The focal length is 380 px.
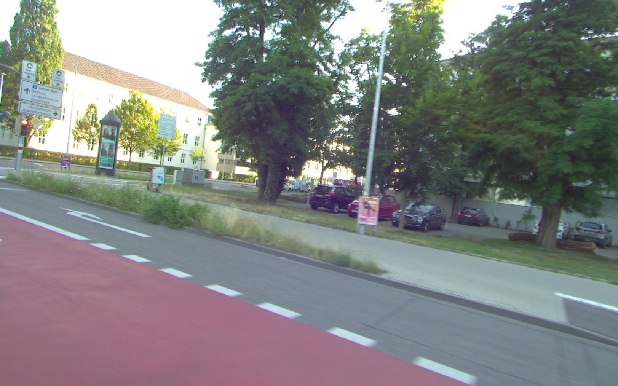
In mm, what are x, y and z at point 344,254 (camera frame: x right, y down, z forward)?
(760, 1278, 8071)

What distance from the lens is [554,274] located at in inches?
379

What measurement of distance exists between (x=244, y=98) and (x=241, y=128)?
340 cm

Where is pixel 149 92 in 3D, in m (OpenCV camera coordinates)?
(-30.74, -18.61, 72.47)

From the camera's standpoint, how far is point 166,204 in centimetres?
1125

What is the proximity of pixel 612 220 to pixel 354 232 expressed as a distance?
994 inches

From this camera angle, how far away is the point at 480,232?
78.3 ft

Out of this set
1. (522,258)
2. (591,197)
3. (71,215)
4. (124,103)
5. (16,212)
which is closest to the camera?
(16,212)

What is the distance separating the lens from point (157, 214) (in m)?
11.0

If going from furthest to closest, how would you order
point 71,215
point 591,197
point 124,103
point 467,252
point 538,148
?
point 124,103 → point 538,148 → point 591,197 → point 467,252 → point 71,215

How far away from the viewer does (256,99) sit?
1790 cm

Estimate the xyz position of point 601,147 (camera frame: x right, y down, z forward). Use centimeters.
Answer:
(1143, -173, 1457)

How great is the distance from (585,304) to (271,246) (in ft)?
21.2

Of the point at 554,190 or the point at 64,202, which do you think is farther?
the point at 554,190

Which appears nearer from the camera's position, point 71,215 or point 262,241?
point 262,241

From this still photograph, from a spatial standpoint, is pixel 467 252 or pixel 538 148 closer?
pixel 467 252

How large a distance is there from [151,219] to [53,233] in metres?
3.43

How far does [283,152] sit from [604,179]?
51.0 ft

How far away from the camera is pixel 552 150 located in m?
15.3

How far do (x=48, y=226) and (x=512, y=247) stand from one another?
1703cm

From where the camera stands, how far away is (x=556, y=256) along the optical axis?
15.2m

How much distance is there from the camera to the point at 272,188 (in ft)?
71.7

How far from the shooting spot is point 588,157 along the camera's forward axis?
49.2 feet
